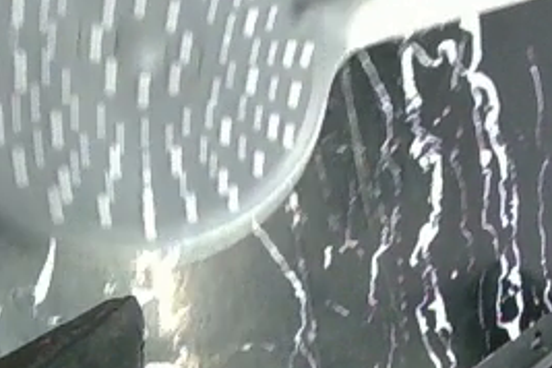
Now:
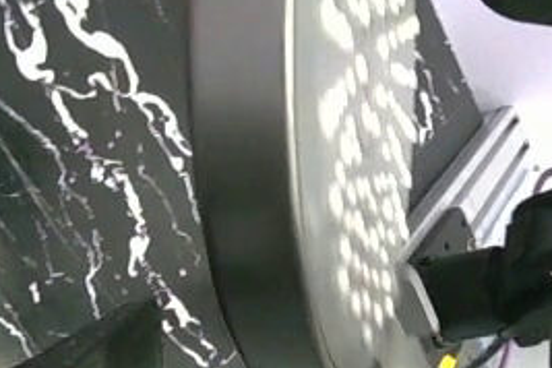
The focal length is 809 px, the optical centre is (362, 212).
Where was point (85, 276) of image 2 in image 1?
[374, 252]
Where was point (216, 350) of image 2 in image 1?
[456, 363]
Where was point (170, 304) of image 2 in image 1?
[433, 304]
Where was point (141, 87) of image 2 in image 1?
[480, 67]
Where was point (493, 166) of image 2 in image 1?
out of view
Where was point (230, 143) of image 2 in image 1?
moved
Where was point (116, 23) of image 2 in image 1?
out of view
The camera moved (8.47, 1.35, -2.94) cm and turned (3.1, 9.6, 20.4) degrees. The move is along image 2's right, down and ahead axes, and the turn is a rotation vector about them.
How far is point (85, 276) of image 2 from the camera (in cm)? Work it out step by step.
In image 1: (374, 252)
Lens distortion: small
With the camera's turn undone = (374, 252) rotated by (-3.1, -9.6, -20.4) degrees = (261, 313)
Shift in x = 261 - 85 = 176 px
Pixels from centre = 261 - 362 = -101 px
Depth = (focal length × move right - pixels from centre × move ahead) / shift = (809 × 8.47 - (-101) × (-2.94)) / 176 = (6852.23 - 296.94) / 176 = 6555.29 / 176 = 37.2 cm
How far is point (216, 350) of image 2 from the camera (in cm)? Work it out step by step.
In image 1: (456, 363)
Lens distortion: small
With the camera's turn undone = (456, 363) rotated by (-3.1, -9.6, -20.4) degrees = (378, 388)
Shift in x = 378 - 216 = 162 px
Pixels from centre = 378 - 362 = 16 px
Depth = (focal length × move right - pixels from centre × move ahead) / shift = (809 × 8.47 - 16 × (-2.94)) / 162 = (6852.23 - (-47.04)) / 162 = 6899.27 / 162 = 42.6 cm
